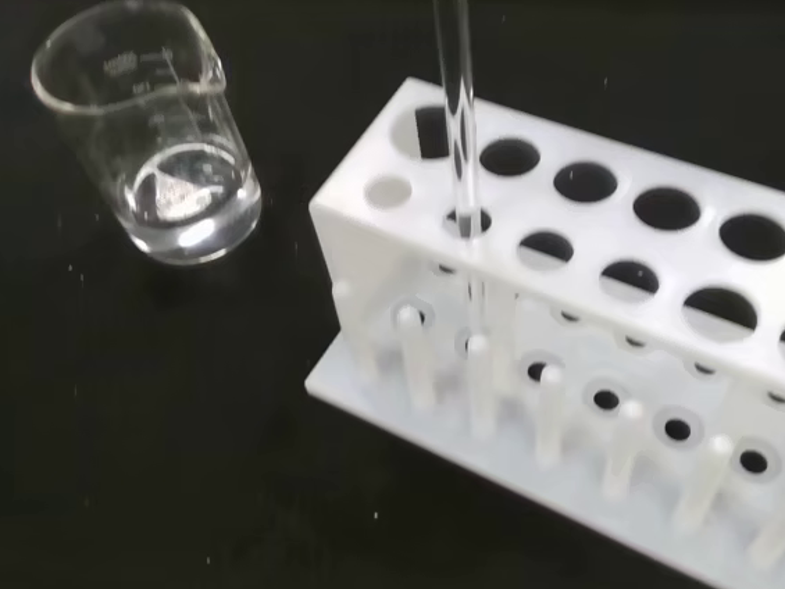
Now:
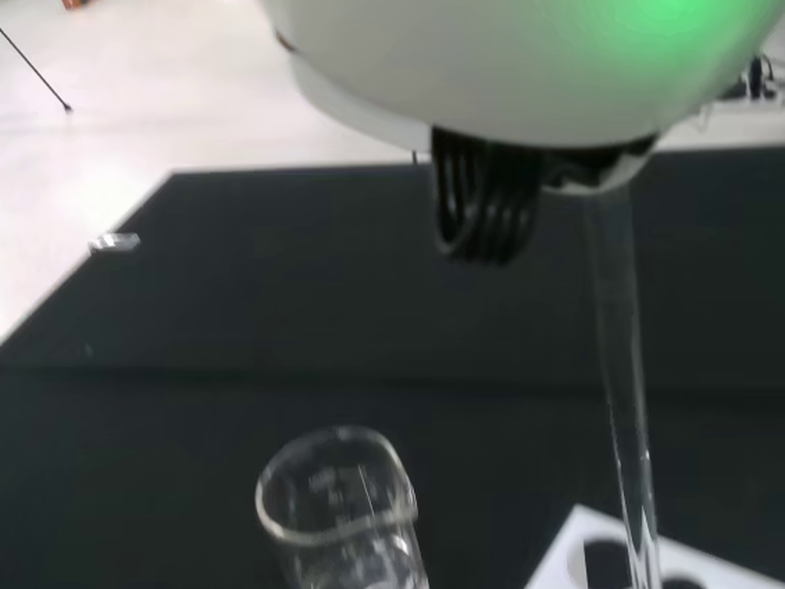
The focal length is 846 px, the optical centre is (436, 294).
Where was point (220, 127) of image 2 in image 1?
out of view
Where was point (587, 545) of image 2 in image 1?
[418, 113]
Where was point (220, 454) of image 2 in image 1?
[19, 62]
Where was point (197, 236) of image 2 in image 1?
out of view
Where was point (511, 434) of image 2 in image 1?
[356, 35]
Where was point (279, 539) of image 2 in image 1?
[63, 113]
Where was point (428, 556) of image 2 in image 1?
[261, 160]
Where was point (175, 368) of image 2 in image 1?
out of view
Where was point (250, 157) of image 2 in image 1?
out of view
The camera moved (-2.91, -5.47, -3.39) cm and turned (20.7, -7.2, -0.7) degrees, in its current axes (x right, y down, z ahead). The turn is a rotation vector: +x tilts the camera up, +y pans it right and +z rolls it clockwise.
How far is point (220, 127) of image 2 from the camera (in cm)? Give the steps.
In image 1: out of view, so can't triangulate
Depth by eye ≈ 298.2 cm
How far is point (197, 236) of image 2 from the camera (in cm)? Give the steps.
In image 1: out of view, so can't triangulate
Depth by eye ≈ 82.2 cm
